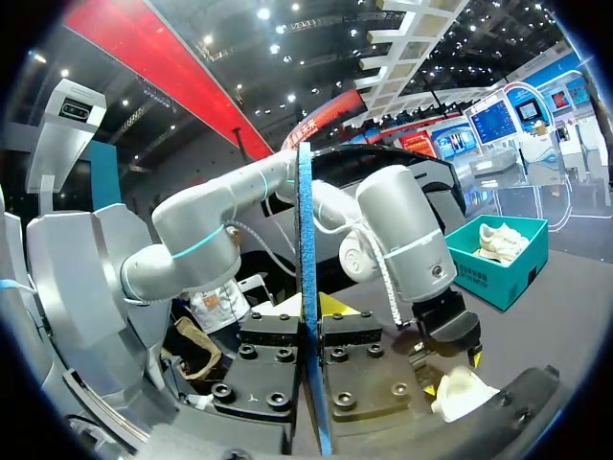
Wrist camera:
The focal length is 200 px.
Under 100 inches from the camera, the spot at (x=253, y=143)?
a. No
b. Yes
a
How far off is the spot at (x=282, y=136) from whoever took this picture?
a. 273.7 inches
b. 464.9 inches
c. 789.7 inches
a
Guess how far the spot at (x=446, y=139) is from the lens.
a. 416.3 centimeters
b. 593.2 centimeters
b
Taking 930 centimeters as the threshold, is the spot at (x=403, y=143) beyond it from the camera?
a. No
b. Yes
a
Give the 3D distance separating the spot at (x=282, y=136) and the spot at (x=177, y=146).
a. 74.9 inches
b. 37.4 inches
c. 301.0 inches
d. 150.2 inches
d
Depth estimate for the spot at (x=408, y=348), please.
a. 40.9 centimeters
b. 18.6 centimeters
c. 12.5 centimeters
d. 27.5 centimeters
a
